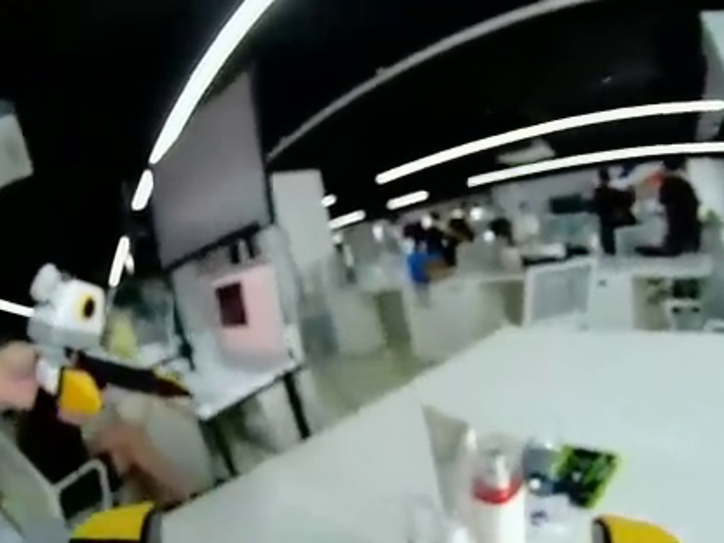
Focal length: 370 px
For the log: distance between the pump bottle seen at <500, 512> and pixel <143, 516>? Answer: ~0.272 metres
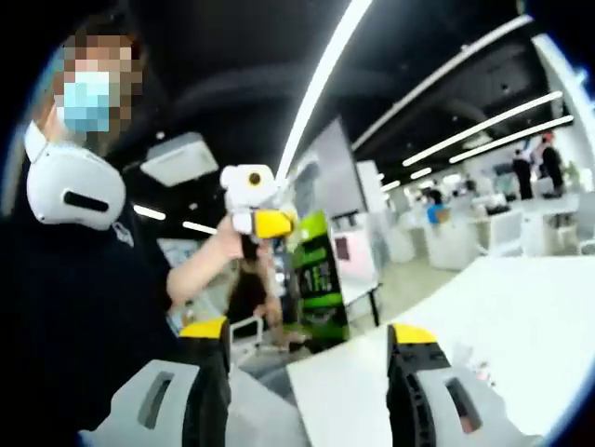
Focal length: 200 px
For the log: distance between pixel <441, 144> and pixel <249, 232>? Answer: ~5.629 metres
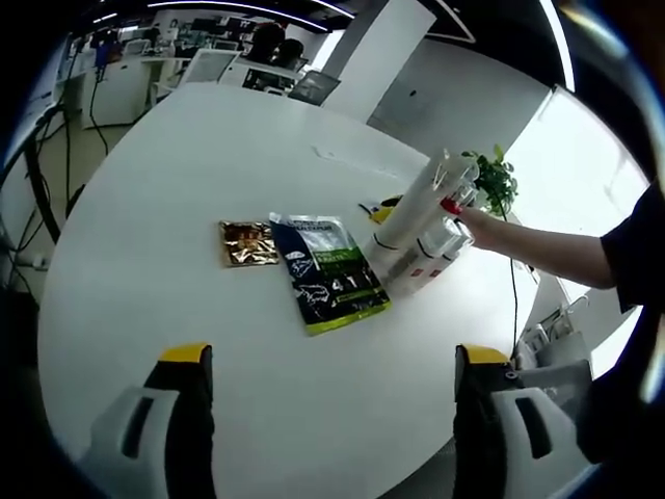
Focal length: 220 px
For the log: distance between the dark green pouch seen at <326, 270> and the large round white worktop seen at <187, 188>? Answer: ~0.217 metres
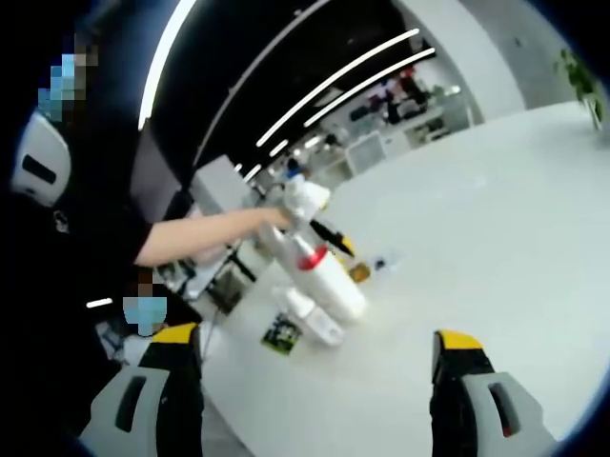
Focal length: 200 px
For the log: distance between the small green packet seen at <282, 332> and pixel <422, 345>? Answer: ~0.264 metres
